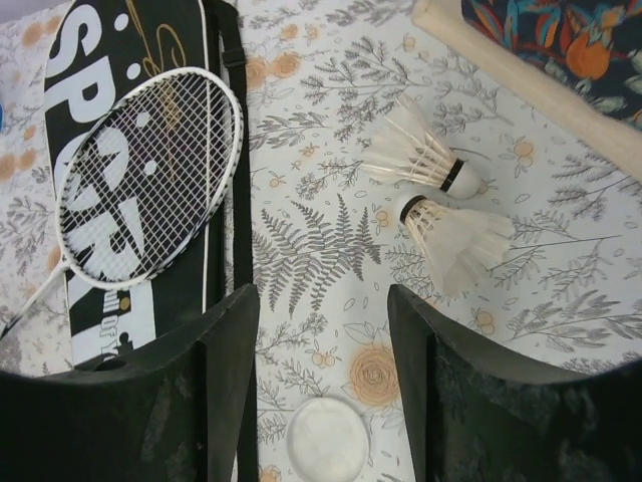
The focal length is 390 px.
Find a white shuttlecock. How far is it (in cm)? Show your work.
Pixel: (462, 243)
Opposite edges: (436, 290), (457, 210)
Span in the image = √((457 - 436)² + (290 - 210)²) = 83 px
Real span ≈ 6.0 cm
Depth = focal length · real span / span in the image = 390 · 6.0 / 83 = 28.2 cm
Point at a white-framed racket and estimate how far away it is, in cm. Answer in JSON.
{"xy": [147, 176], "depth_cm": 39.4}
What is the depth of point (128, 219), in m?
0.394
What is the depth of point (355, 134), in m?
0.343
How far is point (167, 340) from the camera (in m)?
0.093
